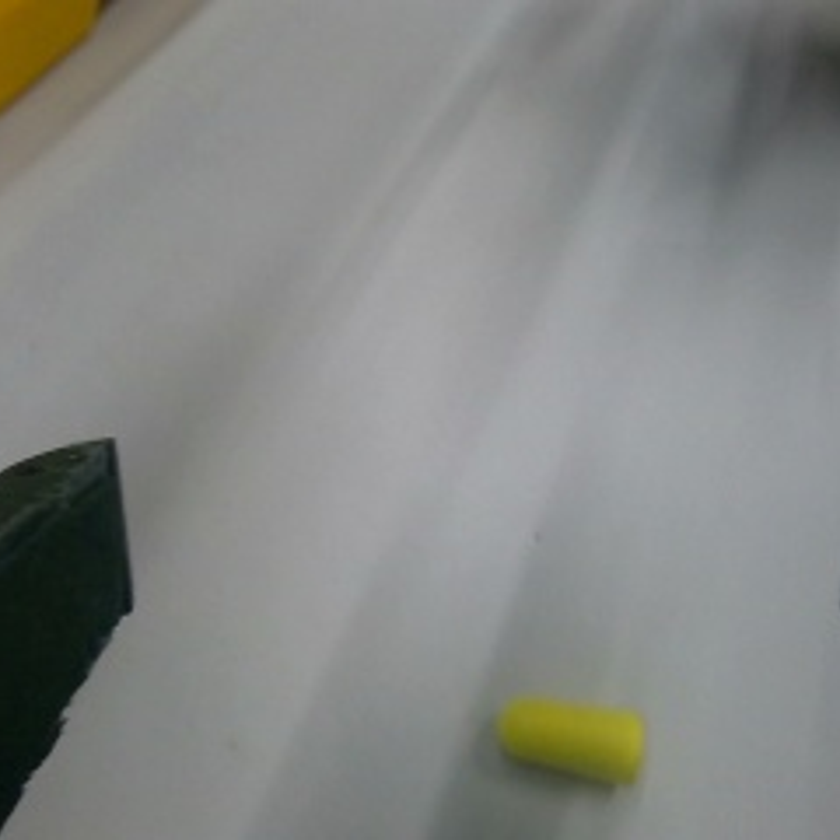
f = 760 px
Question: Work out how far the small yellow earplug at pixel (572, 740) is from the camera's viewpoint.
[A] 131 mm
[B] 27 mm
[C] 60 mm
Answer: A

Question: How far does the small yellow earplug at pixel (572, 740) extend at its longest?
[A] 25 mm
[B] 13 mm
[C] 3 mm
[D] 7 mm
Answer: A

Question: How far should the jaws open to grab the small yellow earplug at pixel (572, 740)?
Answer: 12 mm

